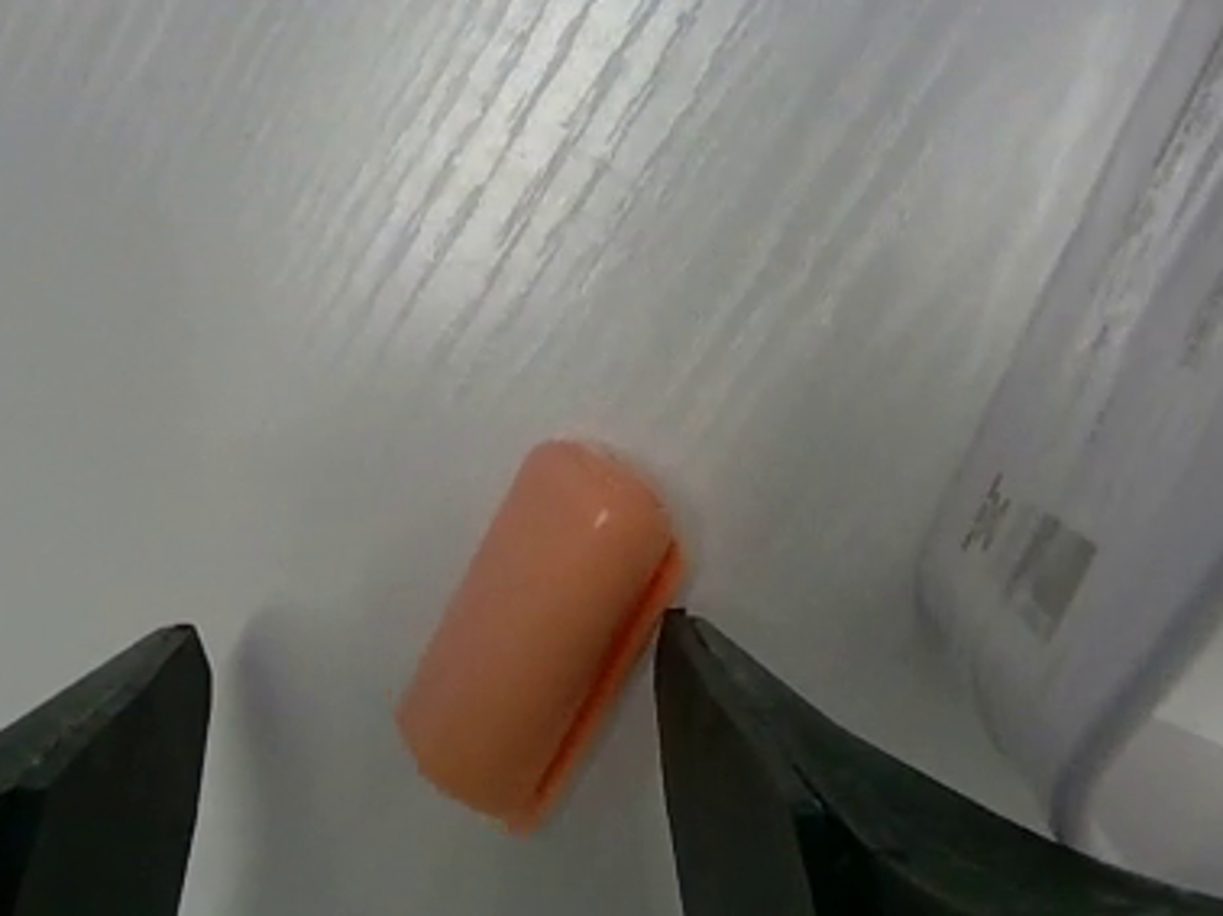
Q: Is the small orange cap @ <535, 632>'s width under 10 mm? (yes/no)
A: No
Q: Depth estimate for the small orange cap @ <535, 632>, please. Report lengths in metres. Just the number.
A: 0.14
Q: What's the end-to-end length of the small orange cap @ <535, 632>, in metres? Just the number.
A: 0.04
